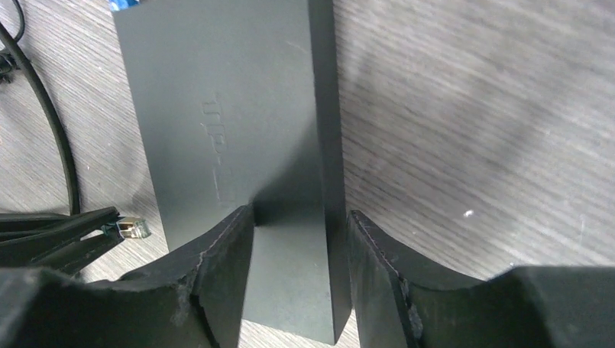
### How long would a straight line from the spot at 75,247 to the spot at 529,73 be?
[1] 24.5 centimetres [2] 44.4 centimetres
[1]

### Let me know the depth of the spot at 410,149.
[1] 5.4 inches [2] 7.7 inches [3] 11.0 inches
[1]

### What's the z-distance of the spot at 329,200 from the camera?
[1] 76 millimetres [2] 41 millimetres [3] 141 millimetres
[3]

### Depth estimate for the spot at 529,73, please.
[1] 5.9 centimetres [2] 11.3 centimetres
[2]

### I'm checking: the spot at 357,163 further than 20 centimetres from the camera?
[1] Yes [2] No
[2]

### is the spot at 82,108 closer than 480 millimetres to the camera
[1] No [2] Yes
[2]

